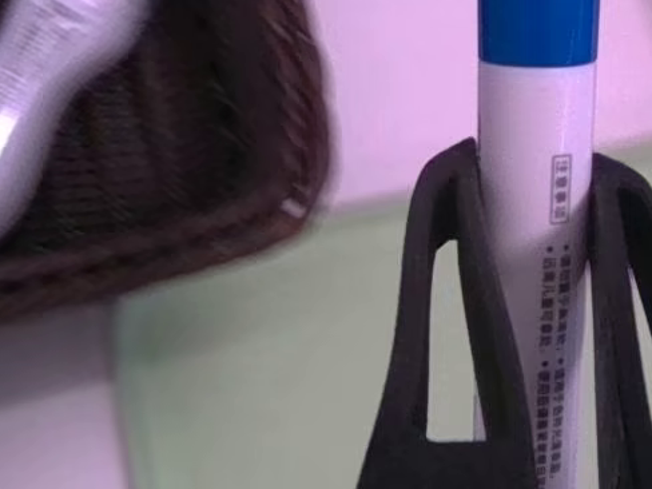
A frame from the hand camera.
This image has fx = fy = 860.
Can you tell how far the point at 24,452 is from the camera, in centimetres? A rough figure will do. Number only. 35
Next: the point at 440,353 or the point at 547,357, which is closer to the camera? point at 547,357
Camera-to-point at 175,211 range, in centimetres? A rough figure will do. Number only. 36
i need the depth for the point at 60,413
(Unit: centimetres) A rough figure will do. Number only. 35
